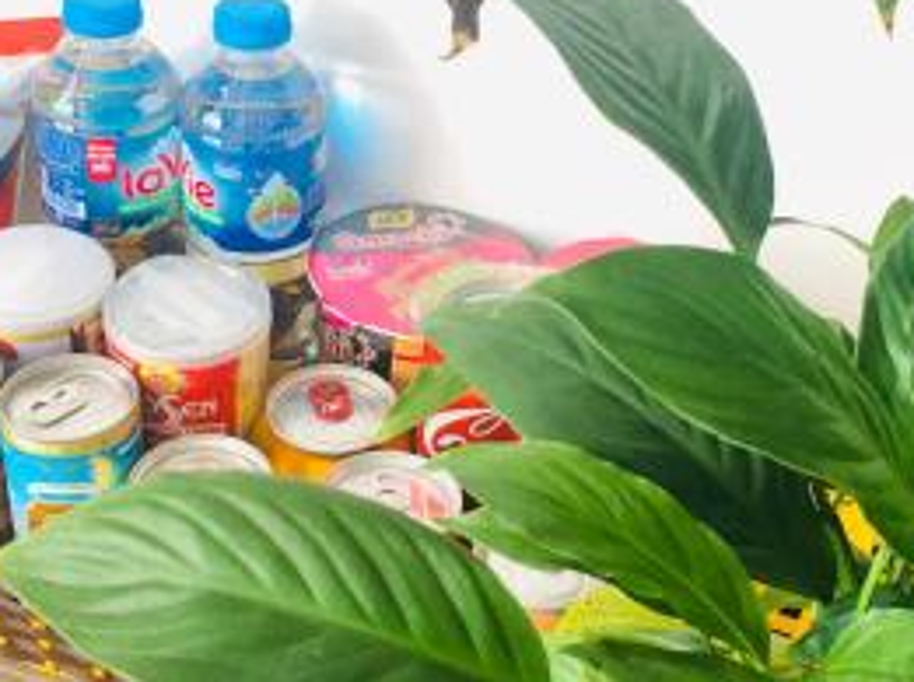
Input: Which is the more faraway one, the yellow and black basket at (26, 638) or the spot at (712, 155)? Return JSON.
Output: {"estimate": "yellow and black basket at (26, 638)"}
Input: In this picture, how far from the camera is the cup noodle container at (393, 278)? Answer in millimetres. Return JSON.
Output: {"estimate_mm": 1045}
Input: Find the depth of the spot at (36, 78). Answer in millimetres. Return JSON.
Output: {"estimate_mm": 1090}
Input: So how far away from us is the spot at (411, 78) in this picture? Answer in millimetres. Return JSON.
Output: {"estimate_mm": 1082}
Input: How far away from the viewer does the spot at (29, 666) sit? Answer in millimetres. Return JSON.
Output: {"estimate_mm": 971}
